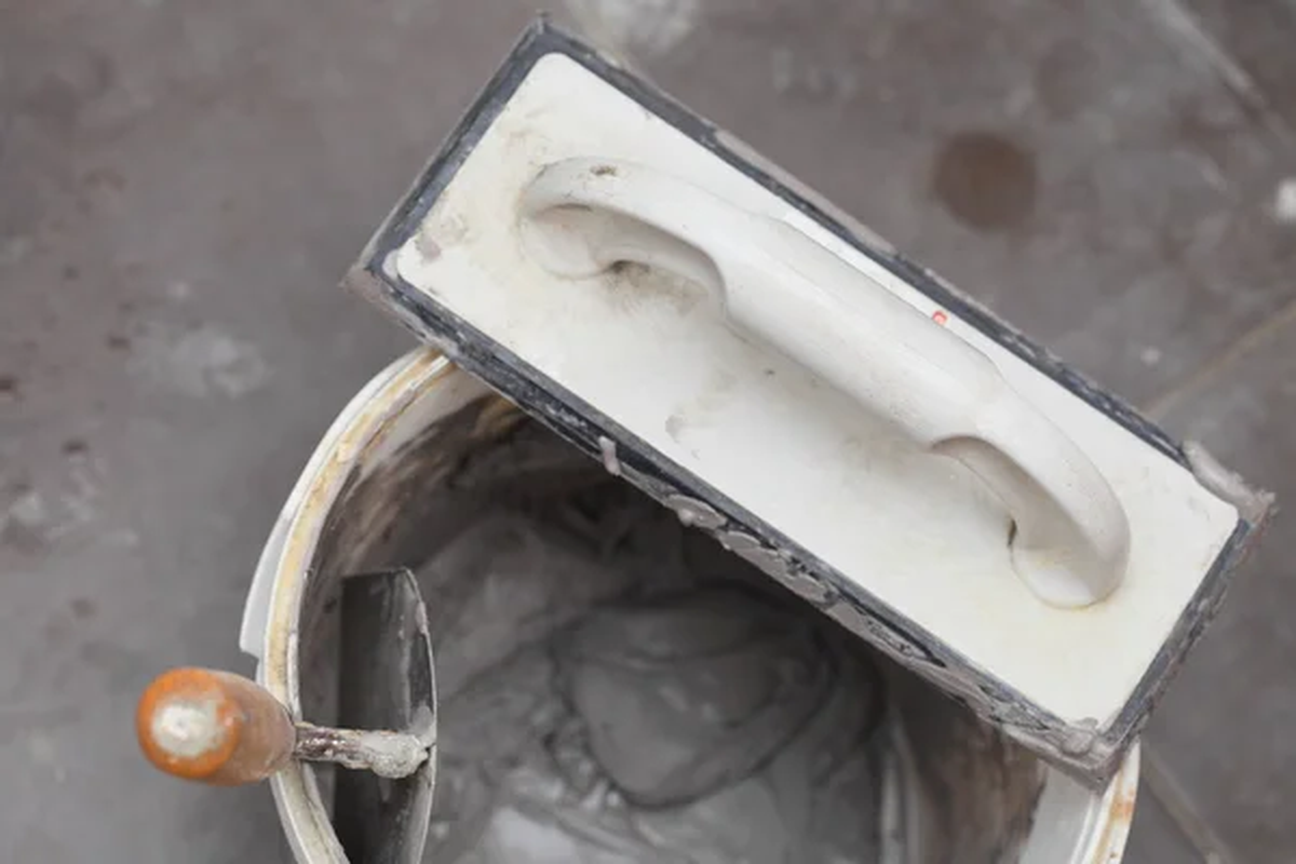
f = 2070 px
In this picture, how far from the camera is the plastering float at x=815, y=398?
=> 69.2 centimeters
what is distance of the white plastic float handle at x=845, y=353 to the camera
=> 62.5 centimeters
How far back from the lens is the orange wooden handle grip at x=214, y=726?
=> 58.4 centimeters
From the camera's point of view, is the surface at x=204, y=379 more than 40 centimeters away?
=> yes
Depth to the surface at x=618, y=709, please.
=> 86.0 centimeters
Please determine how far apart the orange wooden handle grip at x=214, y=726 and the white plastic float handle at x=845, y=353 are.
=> 21.5 centimeters
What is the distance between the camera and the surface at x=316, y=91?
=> 96.5 centimeters
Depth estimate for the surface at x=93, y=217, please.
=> 93.3 centimeters
